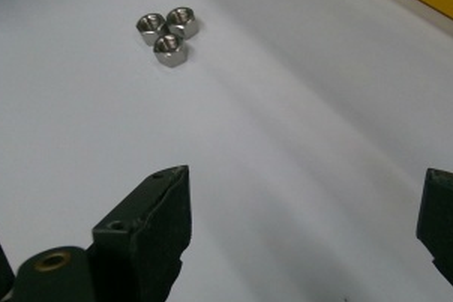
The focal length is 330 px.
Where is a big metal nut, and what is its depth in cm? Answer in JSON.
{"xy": [150, 26], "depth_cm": 24.3}
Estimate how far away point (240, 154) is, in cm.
19.7
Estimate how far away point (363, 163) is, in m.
0.187
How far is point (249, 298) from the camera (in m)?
0.162
